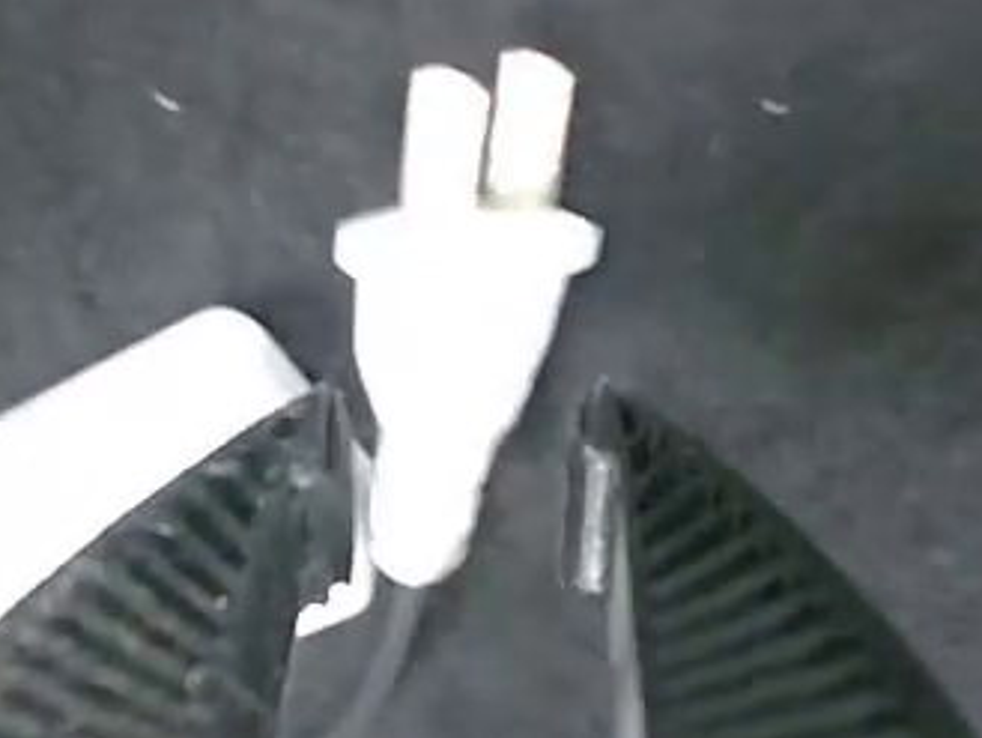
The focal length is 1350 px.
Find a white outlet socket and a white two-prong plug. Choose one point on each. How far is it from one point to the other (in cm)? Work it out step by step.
White outlet socket: pixel (64, 473), depth ≈ 13.8 cm
White two-prong plug: pixel (461, 279), depth ≈ 12.8 cm
Offset across the image ≈ 4.5 cm
Depth offset = 13.8 - 12.8 = 1.0 cm
Total distance = sqrt(offset across the image^2 + depth offset^2) = sqrt(4.5^2 + 1.0^2) = 4.6 cm
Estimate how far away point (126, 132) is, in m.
0.132
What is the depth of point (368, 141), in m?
0.131
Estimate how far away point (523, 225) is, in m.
0.129
